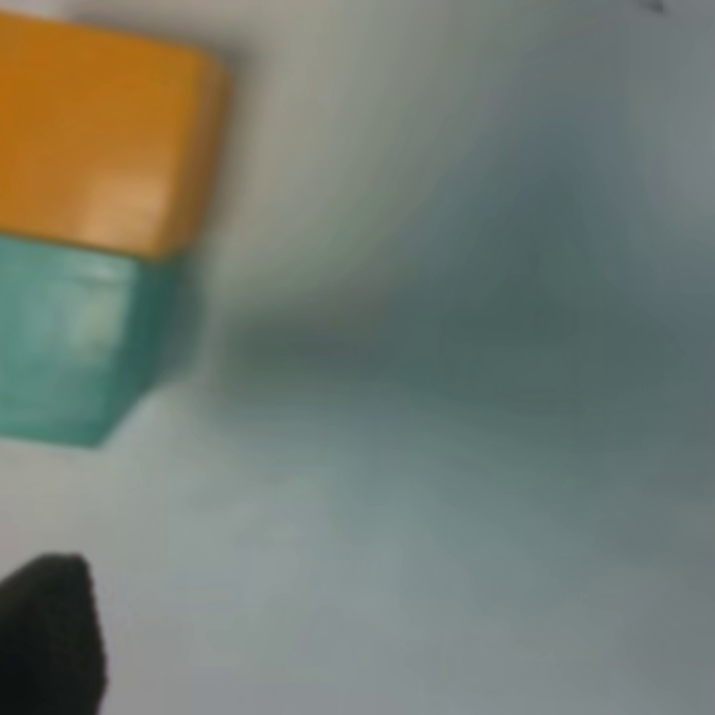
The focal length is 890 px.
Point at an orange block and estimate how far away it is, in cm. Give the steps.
Location: (88, 137)
Endpoints: (68, 244), (108, 31)
Size in the image = sqrt((108 - 68)^2 + (244 - 31)^2) = 217 px
Real size ≈ 4.0 cm
Depth = focal length * real size / size in the image = 890 * 4.0 / 217 = 16.4 cm
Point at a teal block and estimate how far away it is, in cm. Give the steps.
Location: (55, 326)
Endpoints: (36, 438), (64, 246)
Size in the image = sqrt((64 - 36)^2 + (438 - 246)^2) = 194 px
Real size ≈ 3.8 cm
Depth = focal length * real size / size in the image = 890 * 3.8 / 194 = 17.4 cm
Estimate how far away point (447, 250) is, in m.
0.189
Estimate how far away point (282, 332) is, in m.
0.189
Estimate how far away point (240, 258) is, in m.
0.189
